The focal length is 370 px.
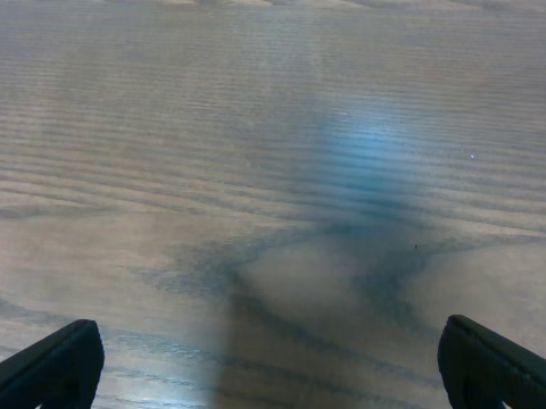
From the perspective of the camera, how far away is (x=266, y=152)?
0.23m

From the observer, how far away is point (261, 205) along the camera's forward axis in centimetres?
21.8

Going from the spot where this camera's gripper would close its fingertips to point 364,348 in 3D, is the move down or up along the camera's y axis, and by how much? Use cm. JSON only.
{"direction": "down", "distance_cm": 3.8}

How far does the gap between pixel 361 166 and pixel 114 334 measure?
168 millimetres

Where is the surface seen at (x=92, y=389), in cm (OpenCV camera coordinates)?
(-4.6, 4.7, 9.2)

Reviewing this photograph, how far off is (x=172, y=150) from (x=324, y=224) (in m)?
0.11

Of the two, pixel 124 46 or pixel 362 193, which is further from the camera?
pixel 124 46

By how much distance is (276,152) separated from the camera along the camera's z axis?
0.23m

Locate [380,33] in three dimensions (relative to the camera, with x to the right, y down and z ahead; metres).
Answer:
(0.078, -0.125, 0.271)

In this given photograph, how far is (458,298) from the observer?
0.635 feet

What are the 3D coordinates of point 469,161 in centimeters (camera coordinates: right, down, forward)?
(11.9, -2.6, 22.6)

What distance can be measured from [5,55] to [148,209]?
0.18m

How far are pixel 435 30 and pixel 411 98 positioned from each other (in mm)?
68

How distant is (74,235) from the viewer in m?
0.21

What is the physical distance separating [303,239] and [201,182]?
71mm

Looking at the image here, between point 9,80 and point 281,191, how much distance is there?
218 millimetres

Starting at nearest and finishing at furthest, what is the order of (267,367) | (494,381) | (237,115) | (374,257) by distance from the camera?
(494,381) → (267,367) → (374,257) → (237,115)

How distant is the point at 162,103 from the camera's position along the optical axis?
0.25 meters

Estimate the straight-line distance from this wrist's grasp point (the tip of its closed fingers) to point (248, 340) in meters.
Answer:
0.10

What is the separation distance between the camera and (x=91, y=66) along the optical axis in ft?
0.87

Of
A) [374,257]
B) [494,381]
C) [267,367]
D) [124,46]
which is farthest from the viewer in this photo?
[124,46]

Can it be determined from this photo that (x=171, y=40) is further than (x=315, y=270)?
Yes

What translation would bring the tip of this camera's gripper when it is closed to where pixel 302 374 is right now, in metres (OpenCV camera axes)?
(0.018, 0.049, 0.086)

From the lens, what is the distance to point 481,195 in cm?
21.7

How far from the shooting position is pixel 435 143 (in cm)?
23.2

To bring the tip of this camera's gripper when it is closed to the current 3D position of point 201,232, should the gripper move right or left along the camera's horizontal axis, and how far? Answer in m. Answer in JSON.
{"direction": "left", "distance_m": 0.037}

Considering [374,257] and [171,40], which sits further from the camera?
[171,40]
